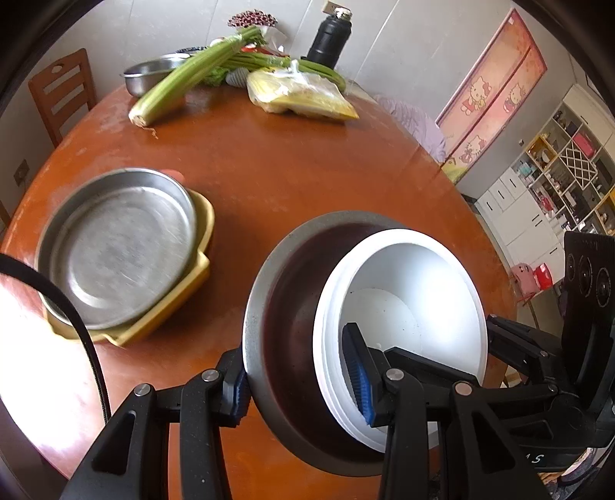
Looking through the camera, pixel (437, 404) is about 6.4 cm away.
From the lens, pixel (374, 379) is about 7.5 cm away.
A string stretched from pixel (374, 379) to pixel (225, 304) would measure 12.8 cm.
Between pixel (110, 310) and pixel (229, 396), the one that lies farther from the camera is pixel (110, 310).
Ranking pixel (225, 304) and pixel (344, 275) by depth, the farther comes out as pixel (225, 304).
